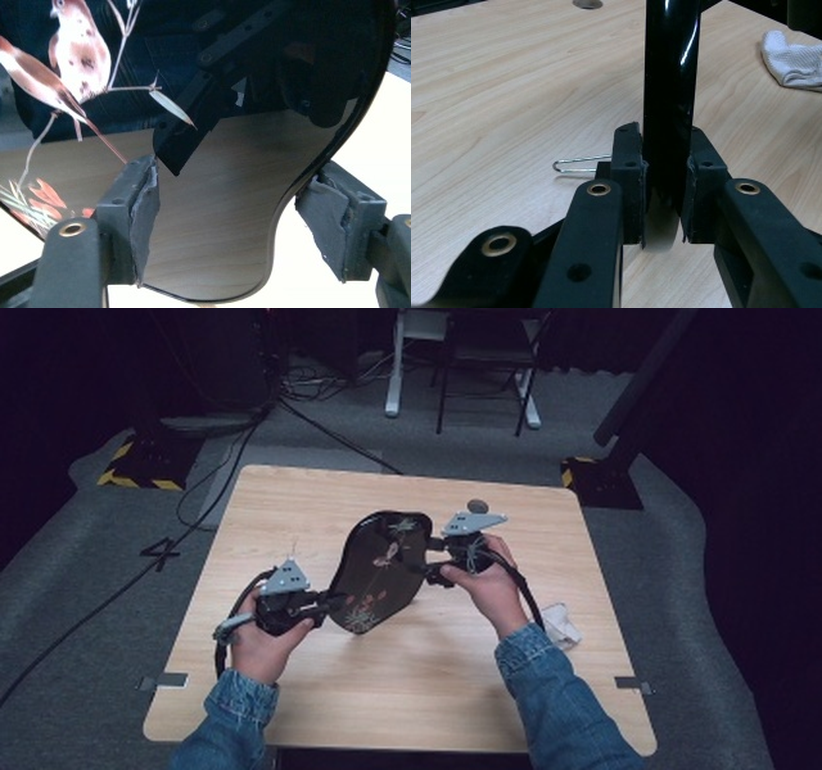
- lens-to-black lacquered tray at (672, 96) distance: 3.2 inches
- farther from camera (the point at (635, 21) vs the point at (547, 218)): the point at (635, 21)
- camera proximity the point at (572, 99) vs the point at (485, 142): the point at (485, 142)
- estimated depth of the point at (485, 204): 8.4 inches
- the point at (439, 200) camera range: 8.4 inches
